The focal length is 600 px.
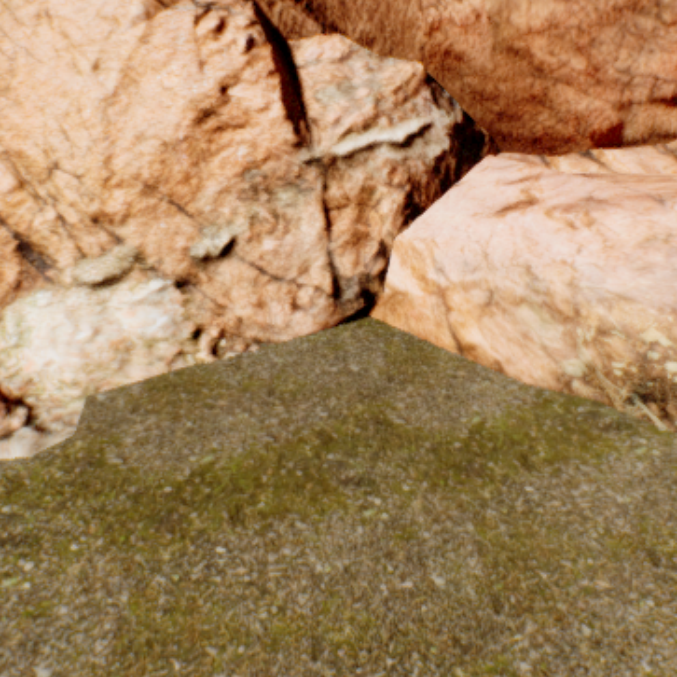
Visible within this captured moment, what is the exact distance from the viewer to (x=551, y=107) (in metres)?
9.35

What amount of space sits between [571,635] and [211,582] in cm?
291

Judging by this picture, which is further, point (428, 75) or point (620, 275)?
point (428, 75)

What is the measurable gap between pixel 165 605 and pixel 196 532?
661mm

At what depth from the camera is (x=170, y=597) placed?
5.29m

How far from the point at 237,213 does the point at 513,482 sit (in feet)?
16.0

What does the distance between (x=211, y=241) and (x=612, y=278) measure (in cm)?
524

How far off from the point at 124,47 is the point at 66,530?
6158 mm

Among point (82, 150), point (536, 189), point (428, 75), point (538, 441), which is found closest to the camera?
point (538, 441)

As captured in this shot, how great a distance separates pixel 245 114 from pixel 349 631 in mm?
6398

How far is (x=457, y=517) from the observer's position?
599cm

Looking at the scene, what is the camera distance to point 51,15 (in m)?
8.40

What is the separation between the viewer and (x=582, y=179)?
855cm

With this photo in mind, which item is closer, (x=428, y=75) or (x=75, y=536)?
(x=75, y=536)

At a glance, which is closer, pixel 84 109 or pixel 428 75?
pixel 84 109

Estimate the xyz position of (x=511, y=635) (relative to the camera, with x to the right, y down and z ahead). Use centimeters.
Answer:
(139, 228, 506)

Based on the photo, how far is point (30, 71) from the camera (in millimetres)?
8289

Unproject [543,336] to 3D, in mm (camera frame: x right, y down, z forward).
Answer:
(2559, -57, 7319)

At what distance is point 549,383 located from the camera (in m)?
7.45

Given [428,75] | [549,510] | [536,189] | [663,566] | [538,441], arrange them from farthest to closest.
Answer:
[428,75] → [536,189] → [538,441] → [549,510] → [663,566]

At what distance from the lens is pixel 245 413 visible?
7113 mm

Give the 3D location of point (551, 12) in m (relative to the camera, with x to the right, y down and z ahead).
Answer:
(3.22, -4.94, 8.15)

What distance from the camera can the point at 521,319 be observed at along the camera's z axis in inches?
293
